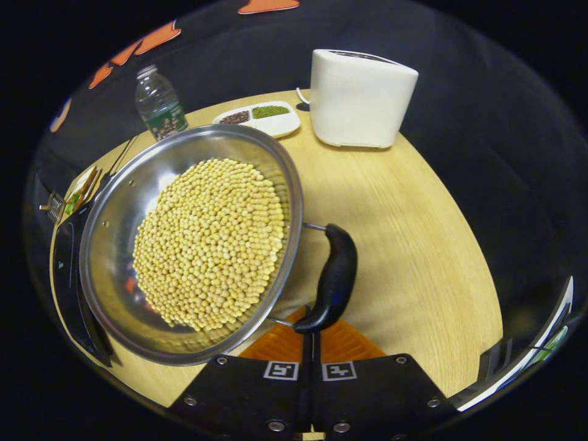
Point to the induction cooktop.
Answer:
(66, 275)

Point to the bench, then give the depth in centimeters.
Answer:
(409, 233), 18.8 centimeters

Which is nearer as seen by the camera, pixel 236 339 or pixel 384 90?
pixel 236 339

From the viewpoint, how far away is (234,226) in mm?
183

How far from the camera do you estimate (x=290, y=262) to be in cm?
10.9

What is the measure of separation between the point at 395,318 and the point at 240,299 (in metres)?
0.140

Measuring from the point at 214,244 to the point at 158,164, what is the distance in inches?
6.27

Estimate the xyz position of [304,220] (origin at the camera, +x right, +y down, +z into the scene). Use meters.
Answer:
(0.011, 0.000, 0.209)

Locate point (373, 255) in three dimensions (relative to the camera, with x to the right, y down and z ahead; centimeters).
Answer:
(7.8, 3.9, 17.9)

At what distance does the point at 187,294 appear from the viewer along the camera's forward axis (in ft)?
0.502

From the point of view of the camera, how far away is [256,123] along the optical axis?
30.6 centimetres

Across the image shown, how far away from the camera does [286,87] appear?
1.481ft

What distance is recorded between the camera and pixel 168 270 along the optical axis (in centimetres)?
16.8

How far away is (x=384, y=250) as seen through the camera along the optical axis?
0.593ft

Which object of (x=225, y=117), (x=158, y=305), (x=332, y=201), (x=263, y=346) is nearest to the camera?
(x=263, y=346)

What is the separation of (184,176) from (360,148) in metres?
0.255

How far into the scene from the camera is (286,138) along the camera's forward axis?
0.294m

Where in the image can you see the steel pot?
[109, 257]

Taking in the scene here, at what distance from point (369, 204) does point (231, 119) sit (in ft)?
1.058

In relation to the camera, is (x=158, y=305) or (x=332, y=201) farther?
(x=332, y=201)
